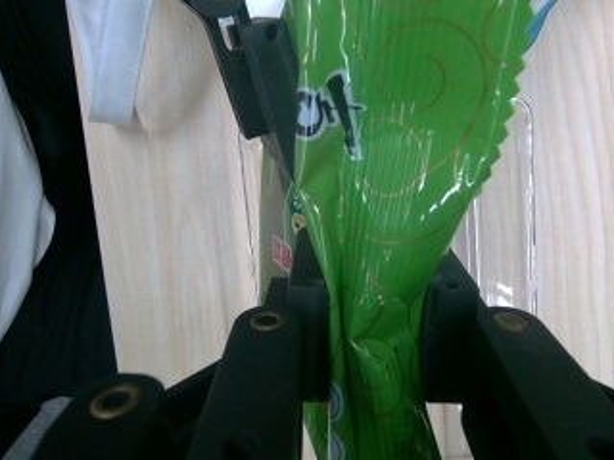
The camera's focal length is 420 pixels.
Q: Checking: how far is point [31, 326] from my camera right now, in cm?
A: Somewhere near 39.7cm.
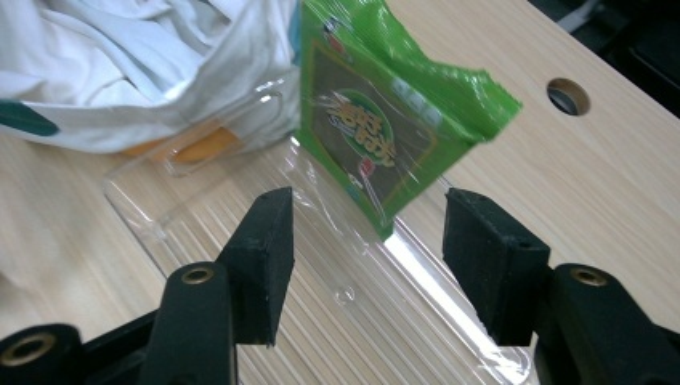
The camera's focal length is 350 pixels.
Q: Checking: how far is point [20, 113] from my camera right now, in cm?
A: Somewhere near 18.7cm.
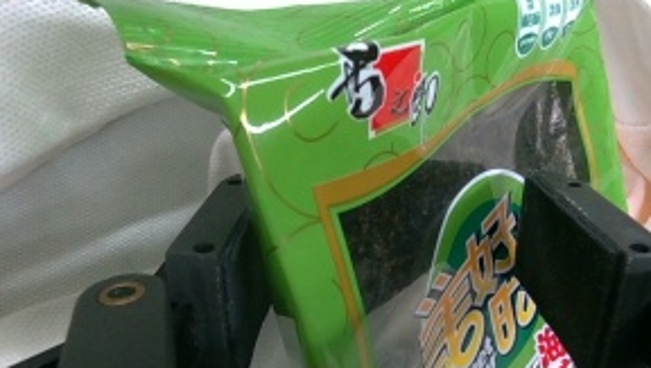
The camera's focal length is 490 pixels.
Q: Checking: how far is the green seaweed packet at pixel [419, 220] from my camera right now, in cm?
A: Somewhere near 8.1cm.
